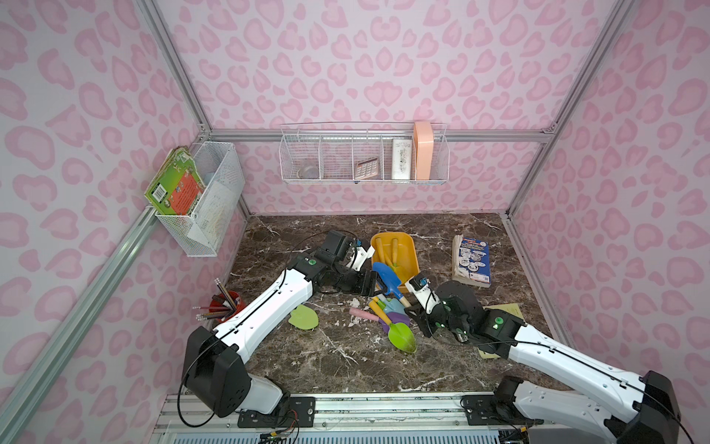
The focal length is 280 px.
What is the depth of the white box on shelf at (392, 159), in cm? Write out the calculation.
Edges: (392, 138), (392, 180)
Real size ≈ 13.7 cm
Apparent size = 180 - 138 = 42 px
Depth = focal length · real size / apparent size = 280 · 13.7 / 42 = 91.3 cm
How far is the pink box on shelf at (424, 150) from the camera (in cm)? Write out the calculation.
Edges: (422, 121), (425, 180)
Real size ≈ 18.5 cm
Apparent size = √((425 - 422)² + (180 - 121)²) = 59 px
Depth = focal length · real size / apparent size = 280 · 18.5 / 59 = 87.8 cm
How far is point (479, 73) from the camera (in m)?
0.85
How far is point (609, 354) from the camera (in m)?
0.79
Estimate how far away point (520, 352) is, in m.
0.50
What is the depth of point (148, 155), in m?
0.73
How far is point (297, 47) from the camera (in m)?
0.79
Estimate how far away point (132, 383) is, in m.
0.67
